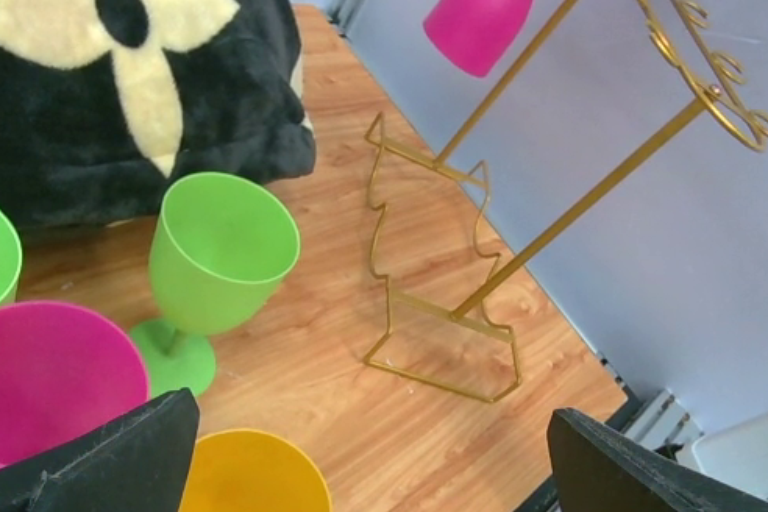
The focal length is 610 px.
* **remaining gripper advance to the gold rack at 754,127 (cm):** 29.5
* **the gold rack at 754,127 sideways correction (cm):** right 25.2
* **forward distance from fingertips along the gripper's axis to the flowered black pillow at 60,88 (cm):** 23.8
* **the flowered black pillow at 60,88 side relative to gripper (left/right):** left
